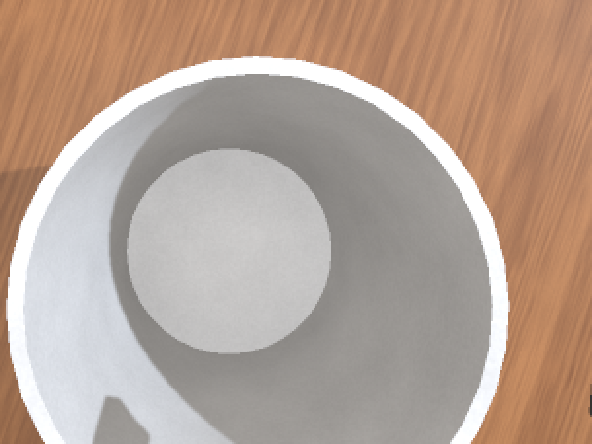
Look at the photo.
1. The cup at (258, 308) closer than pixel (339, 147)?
no
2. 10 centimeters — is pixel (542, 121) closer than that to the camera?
no
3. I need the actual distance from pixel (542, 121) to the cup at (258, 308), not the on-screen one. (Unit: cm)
about 9.6 centimeters
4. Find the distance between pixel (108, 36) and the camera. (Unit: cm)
about 20.6 centimeters
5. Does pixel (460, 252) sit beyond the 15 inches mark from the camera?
no
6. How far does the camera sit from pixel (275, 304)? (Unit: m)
about 0.216 meters
